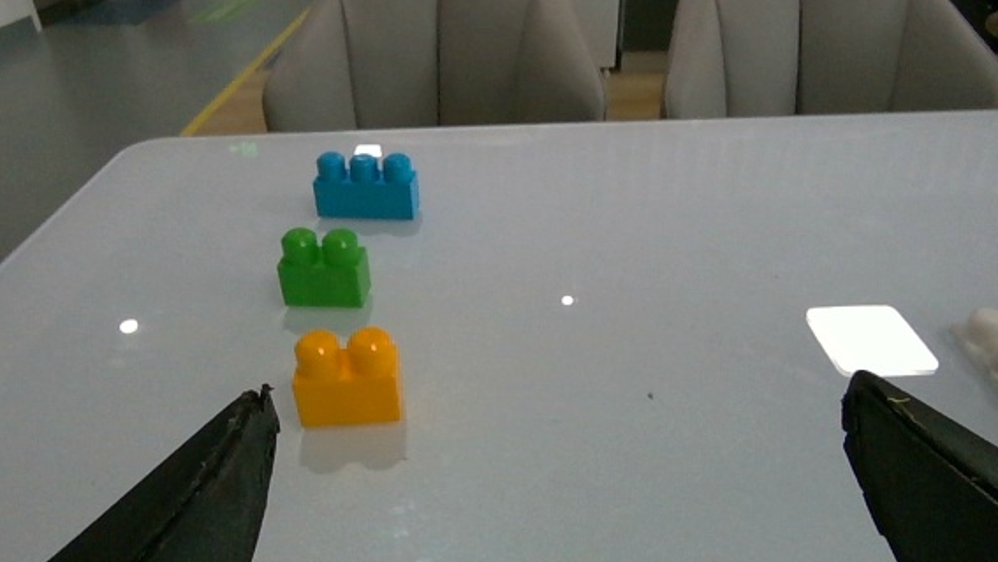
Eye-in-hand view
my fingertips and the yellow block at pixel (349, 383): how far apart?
approximately 13.5 inches
